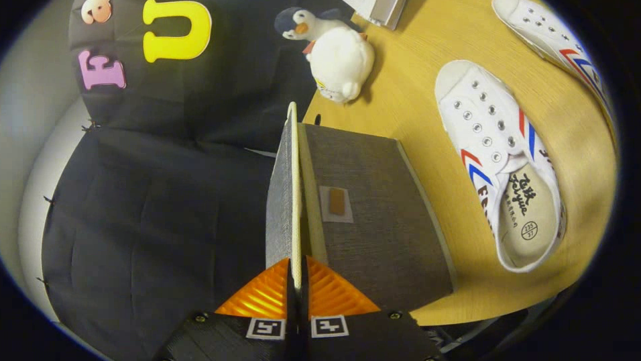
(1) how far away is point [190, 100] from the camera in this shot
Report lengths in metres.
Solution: Depth: 0.789 metres.
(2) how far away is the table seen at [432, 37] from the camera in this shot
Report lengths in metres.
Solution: Depth: 0.245 metres.
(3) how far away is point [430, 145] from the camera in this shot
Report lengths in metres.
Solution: Depth: 0.293 metres.
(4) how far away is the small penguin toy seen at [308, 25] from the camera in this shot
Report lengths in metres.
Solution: Depth: 0.392 metres.
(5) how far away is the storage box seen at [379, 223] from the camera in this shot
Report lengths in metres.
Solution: Depth: 0.211 metres.
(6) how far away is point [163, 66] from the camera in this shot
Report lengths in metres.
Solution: Depth: 0.607 metres.
